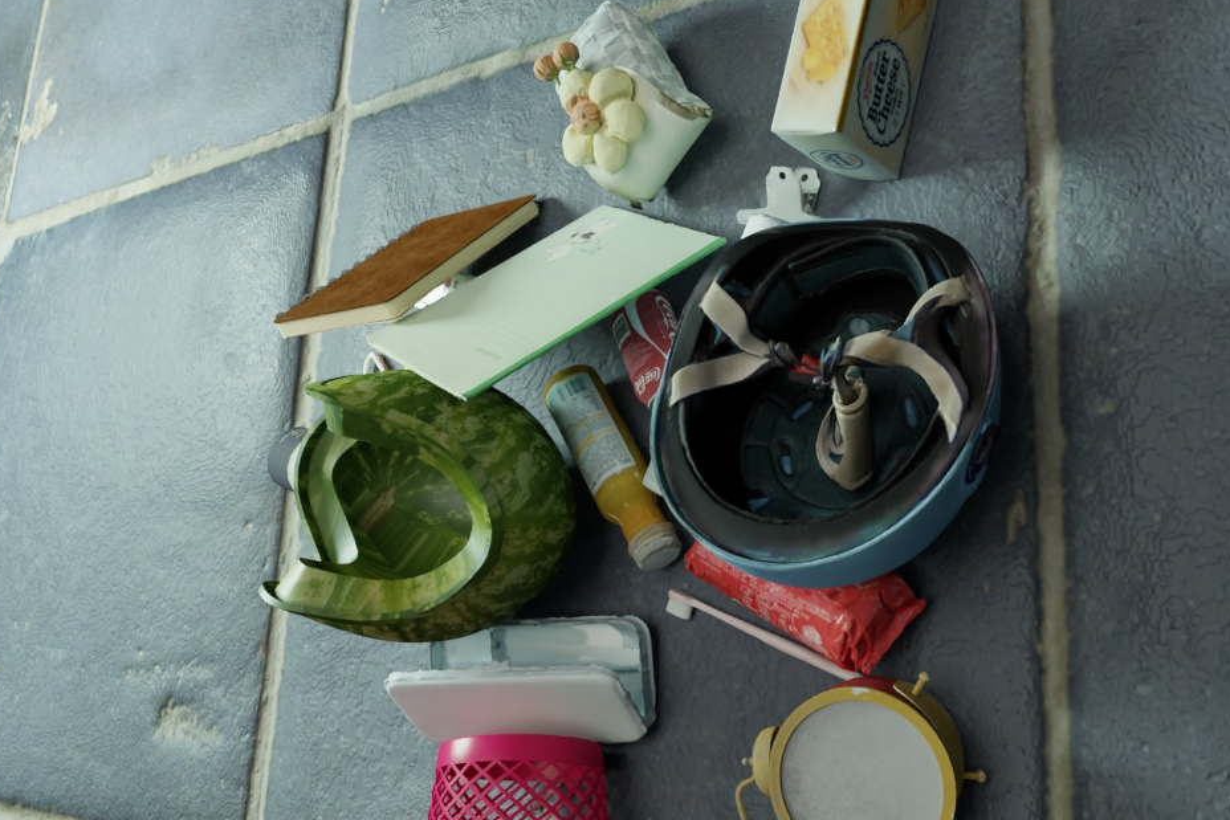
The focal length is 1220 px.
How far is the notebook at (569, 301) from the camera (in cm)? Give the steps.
Edges: (368, 344), (724, 240)
Physical span ≈ 30.0 cm
Span in pixels = √((724 - 368)² + (344 - 240)²) = 371 px
Distance from the camera = focal length × physical span / span in pixels = 1220 × 30.0 / 371 = 98.7 cm
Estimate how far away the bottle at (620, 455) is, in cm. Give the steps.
Edges: (561, 370), (665, 568)
Physical span ≈ 18.3 cm
Span in pixels = √((665 - 561)² + (568 - 370)²) = 224 px
Distance from the camera = focal length × physical span / span in pixels = 1220 × 18.3 / 224 = 99.7 cm
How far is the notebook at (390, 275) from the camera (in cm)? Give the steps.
Edges: (309, 334), (524, 196)
Physical span ≈ 23.5 cm
Span in pixels = √((524 - 309)² + (334 - 196)²) = 255 px
Distance from the camera = focal length × physical span / span in pixels = 1220 × 23.5 / 255 = 112.4 cm
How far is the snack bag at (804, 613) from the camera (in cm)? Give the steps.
Edges: (697, 542), (884, 657)
Physical span ≈ 15.5 cm
Span in pixels = √((884 - 697)² + (657 - 542)²) = 220 px
Distance from the camera = focal length × physical span / span in pixels = 1220 × 15.5 / 220 = 86.0 cm
